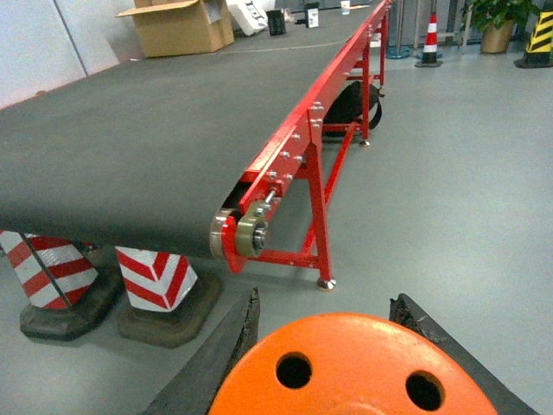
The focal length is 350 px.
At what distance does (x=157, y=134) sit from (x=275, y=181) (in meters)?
0.399

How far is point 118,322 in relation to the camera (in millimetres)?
1404

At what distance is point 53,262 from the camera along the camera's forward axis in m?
1.351

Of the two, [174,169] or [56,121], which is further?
[56,121]

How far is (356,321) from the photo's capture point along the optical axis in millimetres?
69

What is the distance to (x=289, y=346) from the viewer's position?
0.225 ft

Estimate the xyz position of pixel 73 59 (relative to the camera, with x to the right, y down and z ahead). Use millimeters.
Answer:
(-1040, -775, 1705)

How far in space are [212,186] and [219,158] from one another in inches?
4.37

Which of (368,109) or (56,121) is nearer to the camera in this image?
(56,121)

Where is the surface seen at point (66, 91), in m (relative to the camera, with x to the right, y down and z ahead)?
(-0.968, -0.554, 1.536)

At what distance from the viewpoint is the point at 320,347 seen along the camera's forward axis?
67 mm

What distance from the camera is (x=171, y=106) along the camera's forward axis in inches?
42.62

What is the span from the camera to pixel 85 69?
5.813ft

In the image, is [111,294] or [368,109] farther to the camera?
[368,109]

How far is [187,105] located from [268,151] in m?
0.473

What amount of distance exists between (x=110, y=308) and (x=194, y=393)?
1.671m

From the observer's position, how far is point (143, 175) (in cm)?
70.8

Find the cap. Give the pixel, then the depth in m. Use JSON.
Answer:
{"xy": [359, 371], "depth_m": 0.063}
